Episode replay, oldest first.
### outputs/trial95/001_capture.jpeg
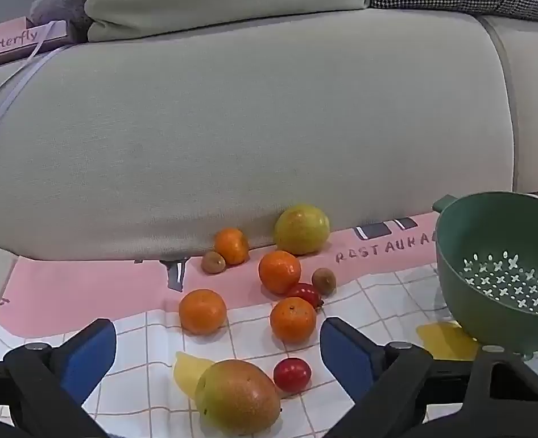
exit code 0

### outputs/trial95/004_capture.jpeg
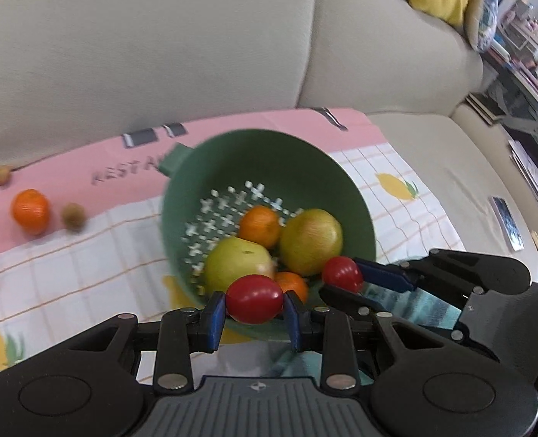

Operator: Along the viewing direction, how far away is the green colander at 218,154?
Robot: Approx. 0.262 m
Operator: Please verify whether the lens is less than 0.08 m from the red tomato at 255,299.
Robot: No
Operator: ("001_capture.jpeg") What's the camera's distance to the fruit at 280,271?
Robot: Approx. 0.441 m
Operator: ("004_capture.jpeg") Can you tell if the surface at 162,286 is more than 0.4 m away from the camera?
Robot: No
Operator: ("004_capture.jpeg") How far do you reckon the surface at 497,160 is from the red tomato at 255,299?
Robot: Approx. 0.984 m
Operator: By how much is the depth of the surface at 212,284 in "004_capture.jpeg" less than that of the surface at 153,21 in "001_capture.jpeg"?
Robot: 0.289 m
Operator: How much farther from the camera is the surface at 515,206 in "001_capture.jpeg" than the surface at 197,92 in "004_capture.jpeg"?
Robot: 0.060 m
